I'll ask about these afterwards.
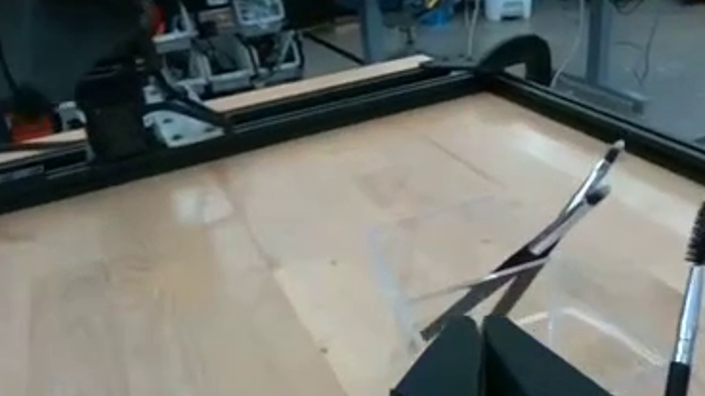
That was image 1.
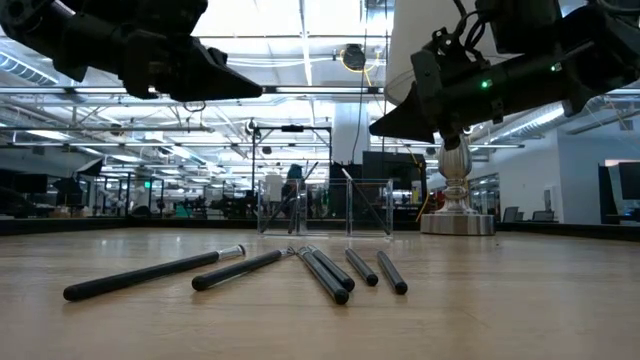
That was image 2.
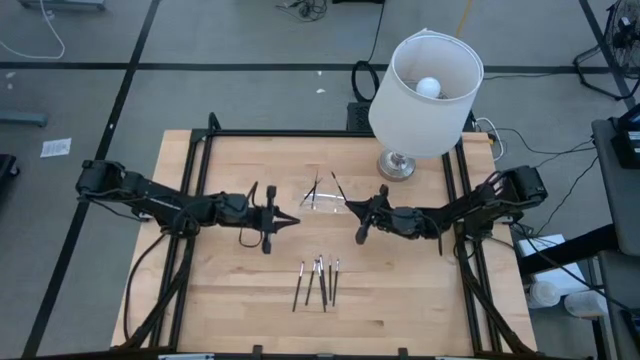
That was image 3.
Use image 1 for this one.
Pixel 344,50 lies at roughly 3.455 metres from the camera.
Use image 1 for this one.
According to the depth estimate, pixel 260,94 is 0.743 metres from the camera.
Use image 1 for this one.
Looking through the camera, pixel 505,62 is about 0.663 metres away.
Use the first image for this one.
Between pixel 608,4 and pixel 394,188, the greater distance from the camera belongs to pixel 608,4.
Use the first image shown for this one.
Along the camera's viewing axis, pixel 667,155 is 0.457 metres out.
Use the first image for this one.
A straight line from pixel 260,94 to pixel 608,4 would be 2.470 metres long.
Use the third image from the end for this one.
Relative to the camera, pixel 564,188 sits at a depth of 0.449 metres.
